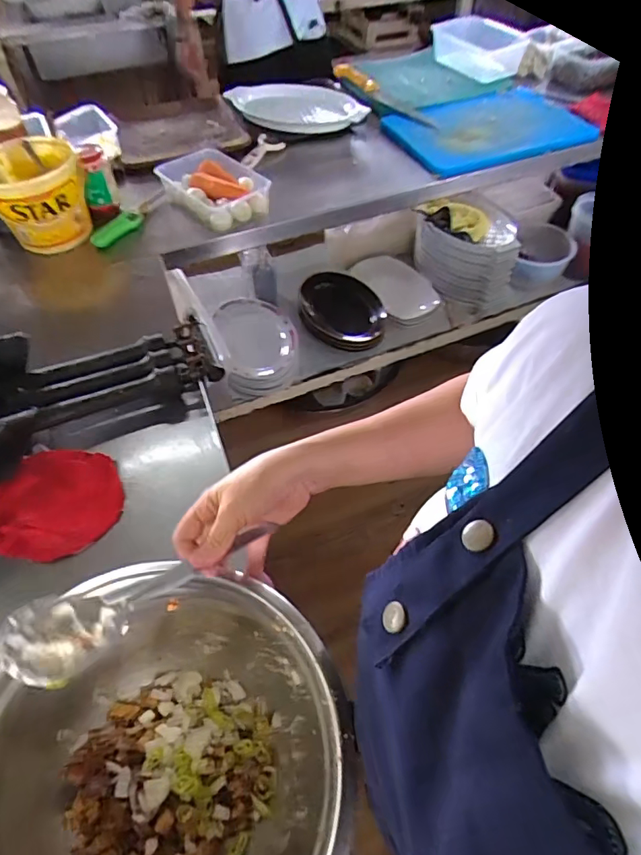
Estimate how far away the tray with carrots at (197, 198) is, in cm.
106.2
